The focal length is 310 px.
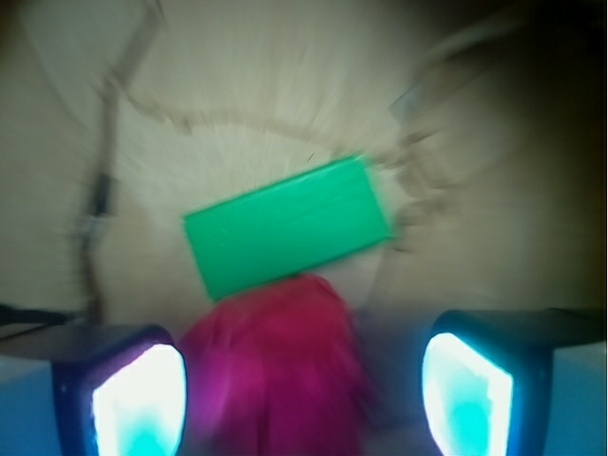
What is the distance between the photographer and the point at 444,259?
0.352ft

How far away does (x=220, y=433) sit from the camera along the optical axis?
9.6 cm

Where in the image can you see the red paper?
(280, 370)

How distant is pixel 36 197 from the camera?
10.6 centimetres

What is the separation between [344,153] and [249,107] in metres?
0.036

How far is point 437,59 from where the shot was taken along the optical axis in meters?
0.105

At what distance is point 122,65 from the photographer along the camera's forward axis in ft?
0.349

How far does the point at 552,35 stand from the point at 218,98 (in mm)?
126

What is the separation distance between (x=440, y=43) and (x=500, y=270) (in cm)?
8.2

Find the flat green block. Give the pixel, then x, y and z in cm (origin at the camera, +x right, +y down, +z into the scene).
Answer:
(285,235), at (-0.1, 0.1, 9.9)

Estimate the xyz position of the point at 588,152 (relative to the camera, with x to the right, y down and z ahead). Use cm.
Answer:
(11.1, -3.0, 10.4)

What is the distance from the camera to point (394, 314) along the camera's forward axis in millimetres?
108

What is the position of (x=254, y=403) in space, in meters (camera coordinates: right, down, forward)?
(-0.011, 0.053, 0.096)

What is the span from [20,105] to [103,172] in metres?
0.044

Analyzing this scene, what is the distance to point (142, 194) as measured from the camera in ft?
0.351

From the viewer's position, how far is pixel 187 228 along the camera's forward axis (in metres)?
0.099
